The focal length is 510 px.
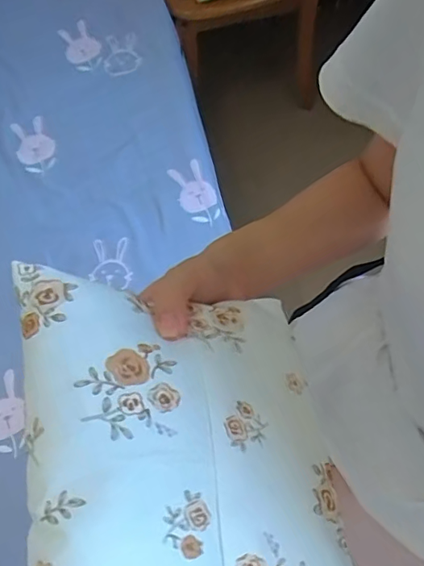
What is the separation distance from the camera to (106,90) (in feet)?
4.089

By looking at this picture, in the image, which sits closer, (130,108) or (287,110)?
(130,108)

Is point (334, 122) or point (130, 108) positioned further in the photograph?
point (334, 122)

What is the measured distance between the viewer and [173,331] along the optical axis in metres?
0.288

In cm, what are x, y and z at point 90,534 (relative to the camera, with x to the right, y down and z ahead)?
(-5.2, 10.7, 20.6)

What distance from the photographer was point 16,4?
1.359 m

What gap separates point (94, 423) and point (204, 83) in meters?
1.319

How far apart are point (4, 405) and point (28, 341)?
2.465ft

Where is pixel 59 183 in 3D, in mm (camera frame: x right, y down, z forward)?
(-335, -214, 1143)

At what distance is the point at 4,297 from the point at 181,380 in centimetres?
86.4

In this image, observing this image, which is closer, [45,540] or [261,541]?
[45,540]

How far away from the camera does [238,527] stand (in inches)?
9.06

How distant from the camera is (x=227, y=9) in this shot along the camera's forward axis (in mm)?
1339

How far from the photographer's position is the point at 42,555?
8.06 inches

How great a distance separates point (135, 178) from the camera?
1.159 m

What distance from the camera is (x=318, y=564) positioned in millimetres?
237

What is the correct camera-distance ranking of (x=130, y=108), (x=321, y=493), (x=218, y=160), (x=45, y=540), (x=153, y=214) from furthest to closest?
(x=218, y=160), (x=130, y=108), (x=153, y=214), (x=321, y=493), (x=45, y=540)

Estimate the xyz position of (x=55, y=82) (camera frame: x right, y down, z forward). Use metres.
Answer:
(-0.376, -0.475, 1.278)

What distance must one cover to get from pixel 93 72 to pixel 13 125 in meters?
0.225

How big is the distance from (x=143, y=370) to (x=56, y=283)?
72 mm

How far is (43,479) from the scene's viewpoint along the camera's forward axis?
224mm

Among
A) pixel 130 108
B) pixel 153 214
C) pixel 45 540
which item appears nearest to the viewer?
pixel 45 540

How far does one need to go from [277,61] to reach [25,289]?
1379mm
